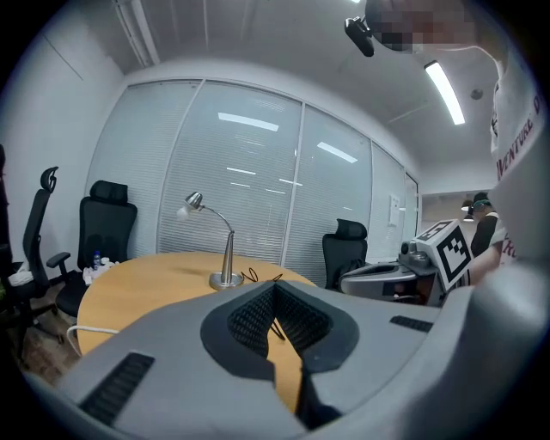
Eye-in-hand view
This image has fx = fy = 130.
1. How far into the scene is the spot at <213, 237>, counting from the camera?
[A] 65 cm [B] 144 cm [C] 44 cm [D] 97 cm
D
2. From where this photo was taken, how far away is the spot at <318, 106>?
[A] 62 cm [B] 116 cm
B
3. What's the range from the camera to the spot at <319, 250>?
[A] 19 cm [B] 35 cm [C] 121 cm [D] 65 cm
C
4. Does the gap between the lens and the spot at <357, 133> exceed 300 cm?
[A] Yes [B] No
B
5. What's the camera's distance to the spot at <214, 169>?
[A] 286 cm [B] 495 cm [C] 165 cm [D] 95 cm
D
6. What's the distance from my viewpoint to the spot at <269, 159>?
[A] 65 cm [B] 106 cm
B
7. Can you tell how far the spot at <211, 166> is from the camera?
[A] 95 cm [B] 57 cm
A
